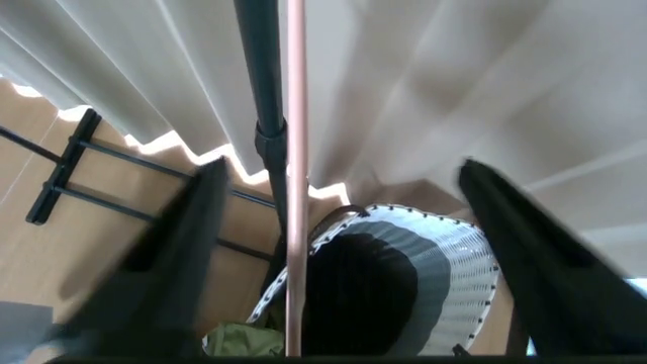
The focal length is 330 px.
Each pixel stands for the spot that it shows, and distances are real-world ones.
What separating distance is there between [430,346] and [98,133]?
1.185 metres

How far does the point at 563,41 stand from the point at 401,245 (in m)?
0.671

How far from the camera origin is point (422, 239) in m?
0.801

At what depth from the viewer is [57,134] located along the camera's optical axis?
1.073 m

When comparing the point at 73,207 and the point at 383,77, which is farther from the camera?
the point at 73,207

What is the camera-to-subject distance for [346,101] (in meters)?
0.513

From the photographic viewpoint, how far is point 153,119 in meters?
0.958

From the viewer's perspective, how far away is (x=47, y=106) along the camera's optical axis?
3.581ft

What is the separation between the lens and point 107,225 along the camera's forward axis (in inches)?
40.12

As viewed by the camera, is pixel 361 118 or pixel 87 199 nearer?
pixel 361 118

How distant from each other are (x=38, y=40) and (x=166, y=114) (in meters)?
0.265

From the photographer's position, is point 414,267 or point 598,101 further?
point 414,267

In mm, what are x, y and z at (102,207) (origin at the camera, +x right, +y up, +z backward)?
(-711, -87, -1030)

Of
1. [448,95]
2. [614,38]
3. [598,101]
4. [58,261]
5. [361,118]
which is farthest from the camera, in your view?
[58,261]

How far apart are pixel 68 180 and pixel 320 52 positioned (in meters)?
1.041

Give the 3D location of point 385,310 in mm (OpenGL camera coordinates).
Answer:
(175, -372, -931)

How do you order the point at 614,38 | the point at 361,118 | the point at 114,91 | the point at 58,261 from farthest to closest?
the point at 58,261 > the point at 114,91 > the point at 361,118 > the point at 614,38

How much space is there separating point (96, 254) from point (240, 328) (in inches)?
27.74

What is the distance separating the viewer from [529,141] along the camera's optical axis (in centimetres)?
43.5

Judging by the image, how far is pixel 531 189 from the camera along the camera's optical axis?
559 millimetres

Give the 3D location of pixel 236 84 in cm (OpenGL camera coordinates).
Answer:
(-15.6, 17.1, -57.6)

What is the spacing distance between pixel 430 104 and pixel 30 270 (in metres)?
1.223

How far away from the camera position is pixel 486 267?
659mm
